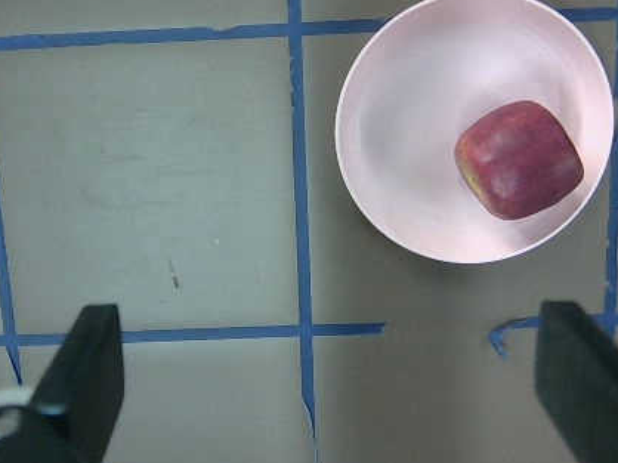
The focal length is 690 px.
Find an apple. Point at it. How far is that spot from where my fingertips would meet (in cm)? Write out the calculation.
Where the fingertips would meet: pixel (327, 319), depth ≈ 15.9 cm
Apple: pixel (519, 160), depth ≈ 43.6 cm
Ahead = object depth - fingertip depth = 43.6 - 15.9 = 27.7 cm
Right of the fingertips ≈ 14.1 cm
Down from the fingertips ≈ -3.3 cm
Straight-line distance = √(ahead² + right² + down²) = √(27.7² + 14.1² + (-3.3)²) = 31.3 cm
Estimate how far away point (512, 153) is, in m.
0.438
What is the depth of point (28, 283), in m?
0.539
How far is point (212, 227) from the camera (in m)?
0.527
